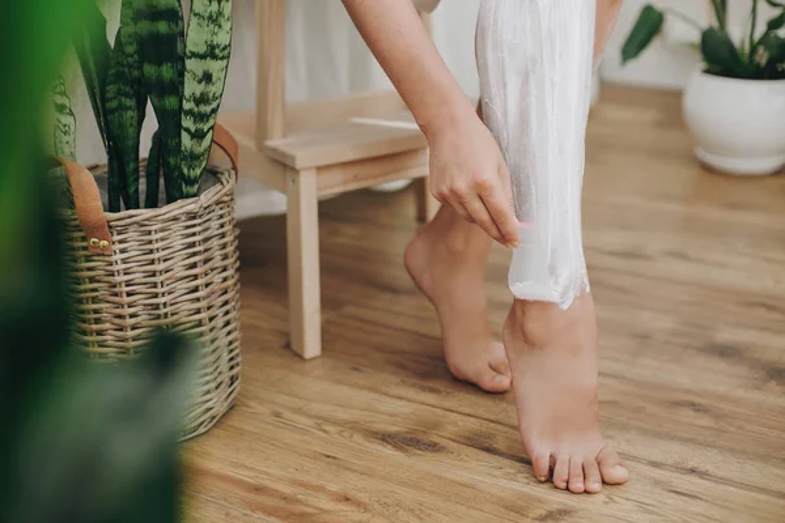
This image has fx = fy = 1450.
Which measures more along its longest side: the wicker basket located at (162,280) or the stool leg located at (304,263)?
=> wicker basket
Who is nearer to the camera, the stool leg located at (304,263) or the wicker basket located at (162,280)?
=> wicker basket
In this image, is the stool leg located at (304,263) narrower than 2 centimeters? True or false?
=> false
